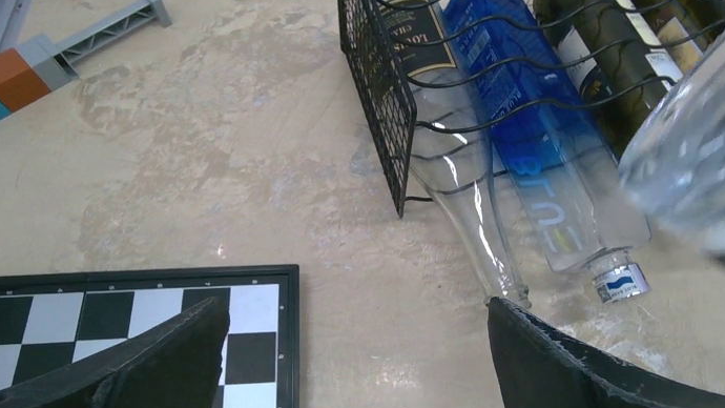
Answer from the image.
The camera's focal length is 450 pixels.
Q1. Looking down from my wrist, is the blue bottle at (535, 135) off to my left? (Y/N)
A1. N

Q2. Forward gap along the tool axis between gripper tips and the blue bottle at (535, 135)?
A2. ~0.208 m

